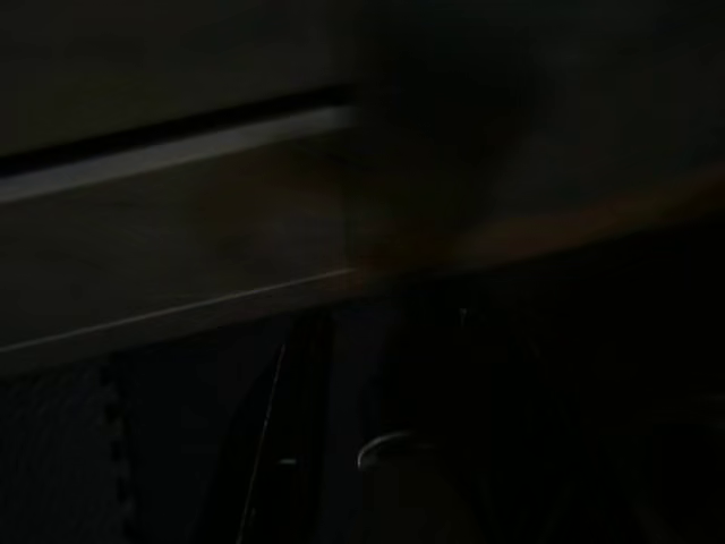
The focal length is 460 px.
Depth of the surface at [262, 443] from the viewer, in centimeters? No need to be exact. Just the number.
7
